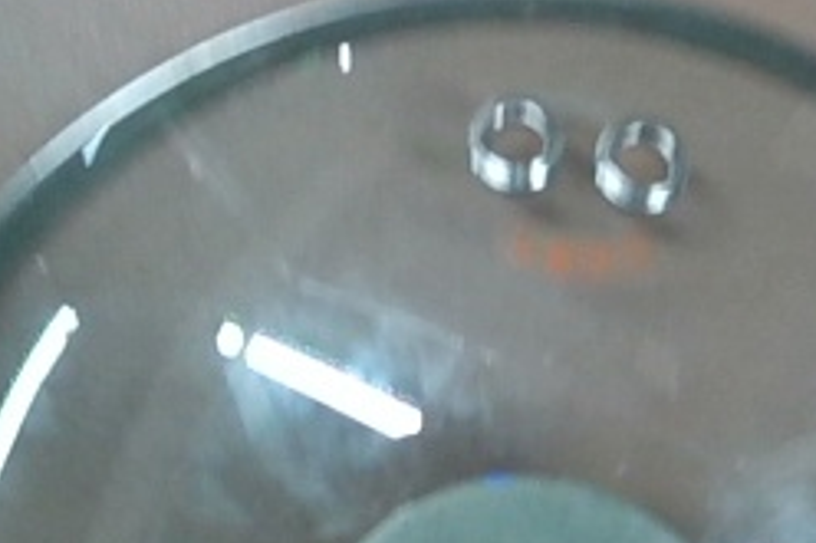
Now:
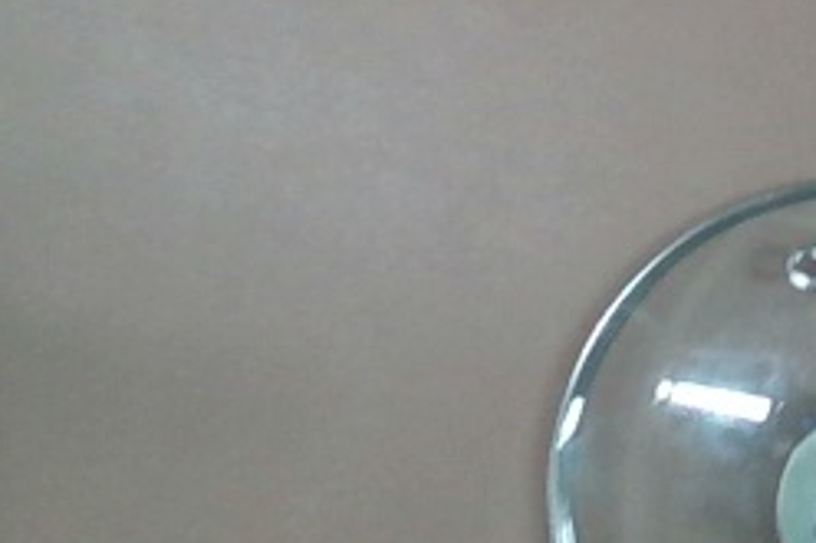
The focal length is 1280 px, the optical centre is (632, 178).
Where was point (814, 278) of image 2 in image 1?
[521, 169]
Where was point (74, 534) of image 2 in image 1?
out of view
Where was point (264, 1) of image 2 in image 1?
out of view
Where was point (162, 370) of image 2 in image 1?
out of view
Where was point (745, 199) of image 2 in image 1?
out of view
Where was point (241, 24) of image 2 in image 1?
out of view
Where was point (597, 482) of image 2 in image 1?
out of view
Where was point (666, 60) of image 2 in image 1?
out of view
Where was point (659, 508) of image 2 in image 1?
out of view
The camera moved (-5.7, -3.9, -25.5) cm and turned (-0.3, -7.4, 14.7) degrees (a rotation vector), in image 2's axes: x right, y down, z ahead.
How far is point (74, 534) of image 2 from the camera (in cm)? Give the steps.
Match in image 1: out of view, so can't triangulate
Estimated depth: about 49.8 cm
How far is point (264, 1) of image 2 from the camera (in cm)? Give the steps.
Match in image 1: out of view, so can't triangulate
Estimated depth: about 51.1 cm
